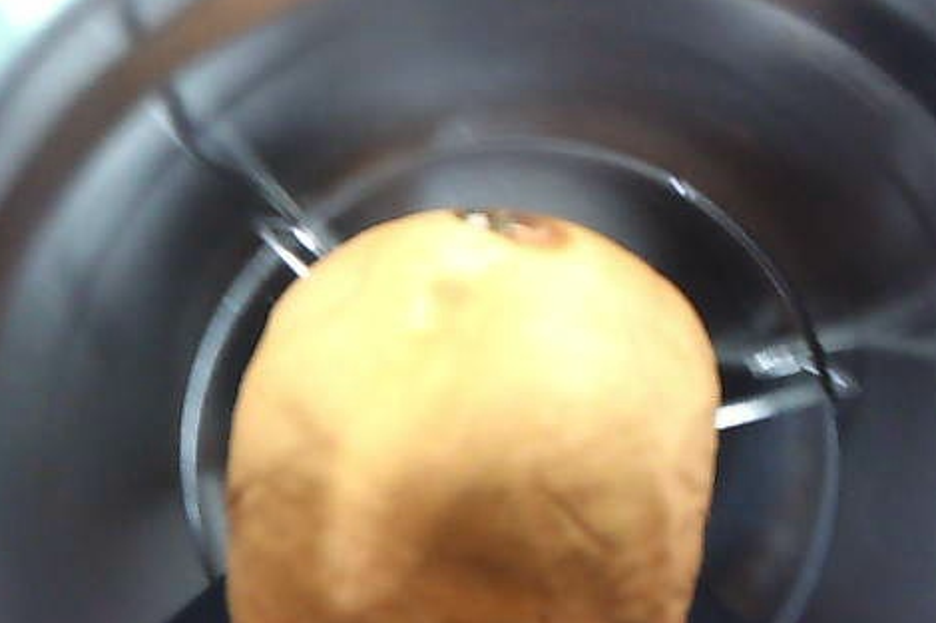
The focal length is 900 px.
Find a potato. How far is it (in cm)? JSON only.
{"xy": [470, 504], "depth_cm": 7.4}
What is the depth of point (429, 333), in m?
0.08
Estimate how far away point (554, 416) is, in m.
0.07
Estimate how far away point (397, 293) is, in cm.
7.8
